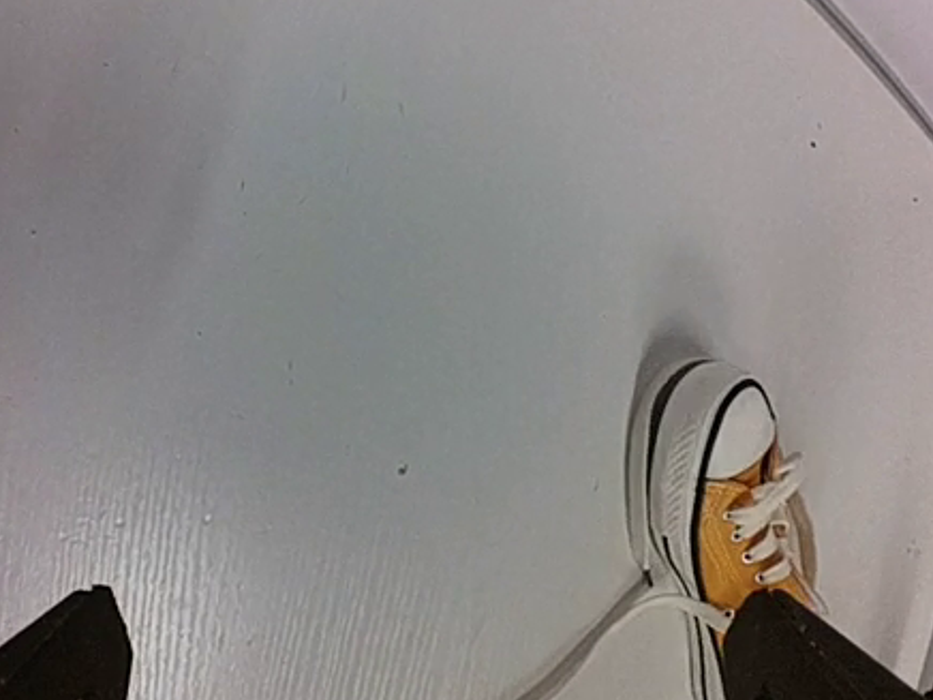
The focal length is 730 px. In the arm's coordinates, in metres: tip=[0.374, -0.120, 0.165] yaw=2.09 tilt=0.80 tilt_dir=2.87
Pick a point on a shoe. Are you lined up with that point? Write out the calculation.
Shoe: at (717, 510)
Going straight down, the gripper lands at: (153, 457)
Error right in the picture ≈ 0.261 m
Error up in the picture ≈ -0.051 m
Picture right, in the arm's axes = (cos(yaw), sin(yaw)) = (cos(2.09), sin(2.09)) = (-0.496, 0.868)
Picture up, in the arm's axes = (-sin(yaw), cos(yaw)) = (-0.868, -0.496)
Move = error right × picture right + error up × picture up = 0.261 × (-0.496, 0.868) + (-0.051) × (-0.868, -0.496) = (-0.085, 0.252) m
New position = tip + move = (0.374, -0.120) + (-0.085, 0.252) = (0.289, 0.132) m
Length of the move = √((-0.085)² + 0.252²) = 0.266 m
Lined up (within 0.02 m)? 0.266 ≥ 0.02, so no
